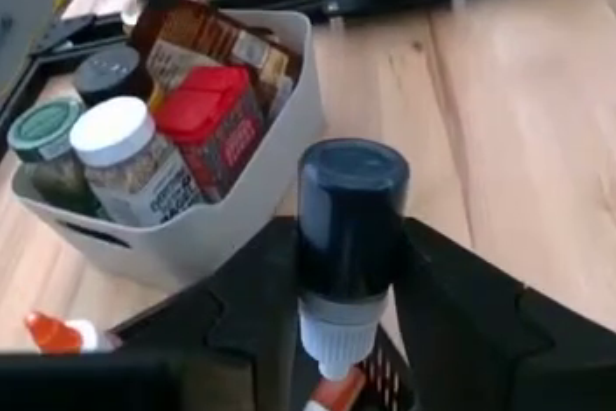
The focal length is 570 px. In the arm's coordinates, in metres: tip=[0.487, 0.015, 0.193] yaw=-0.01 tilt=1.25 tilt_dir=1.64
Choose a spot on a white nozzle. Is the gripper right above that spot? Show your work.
White nozzle: pixel (338, 336)
Where the gripper would land: (347, 247)
Error right in the image ≈ -0.004 m
Error up in the image ≈ -0.015 m
Image right, in the arm's axes = (cos(yaw), sin(yaw)) = (cos(-0.01), sin(-0.01)) = (1.000, -0.010)
Image up, in the arm's axes = (-sin(yaw), cos(yaw)) = (0.010, 1.000)
Move = error right * image right + error up * image up = -0.004 * (1.000, -0.010) + (-0.015) * (0.010, 1.000) = (-0.004, -0.015) m
Goal = tip + move = (0.487, 0.015) + (-0.004, -0.015) = (0.483, 0.000) m
Length of the move = sqrt((-0.004)^2 + (-0.015)^2) = 0.016 m
Lined up (within 0.02 m)? 0.016 < 0.02, so yes
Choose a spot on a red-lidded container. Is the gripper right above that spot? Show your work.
Red-lidded container: pixel (210, 121)
Where the gripper would land: (347, 247)
Error right in the image ≈ -0.086 m
Error up in the image ≈ 0.197 m
Image right, in the arm's axes = (cos(yaw), sin(yaw)) = (cos(-0.01), sin(-0.01)) = (1.000, -0.010)
Image up, in the arm's axes = (-sin(yaw), cos(yaw)) = (0.010, 1.000)
Move = error right * image right + error up * image up = -0.086 * (1.000, -0.010) + 0.197 * (0.010, 1.000) = (-0.084, 0.198) m
Goal = tip + move = (0.487, 0.015) + (-0.084, 0.198) = (0.403, 0.213) m
Length of the move = sqrt((-0.084)^2 + 0.198^2) = 0.215 m
Lined up (within 0.02 m)? 0.215 >= 0.02, so no
